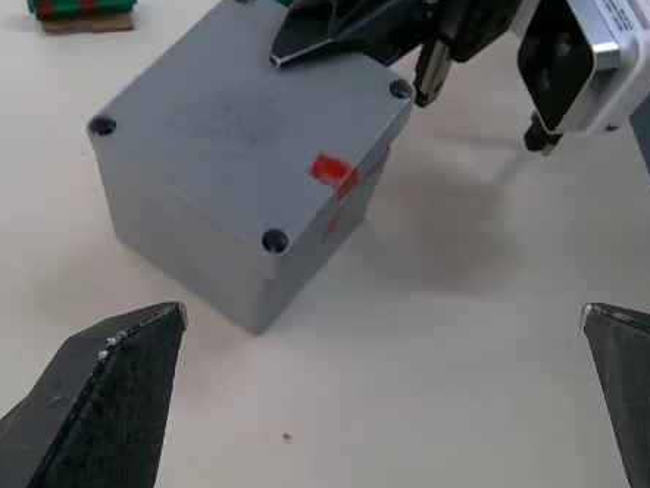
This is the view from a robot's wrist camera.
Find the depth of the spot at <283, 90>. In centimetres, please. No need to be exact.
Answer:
That's 19 cm.
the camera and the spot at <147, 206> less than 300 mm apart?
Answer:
yes
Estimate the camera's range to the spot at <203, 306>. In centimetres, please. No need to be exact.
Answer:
21 cm.
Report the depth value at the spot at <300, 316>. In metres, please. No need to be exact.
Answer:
I'd estimate 0.22 m.
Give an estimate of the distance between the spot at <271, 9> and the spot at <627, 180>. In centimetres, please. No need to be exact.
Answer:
roughly 21 cm
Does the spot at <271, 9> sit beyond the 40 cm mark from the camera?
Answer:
no
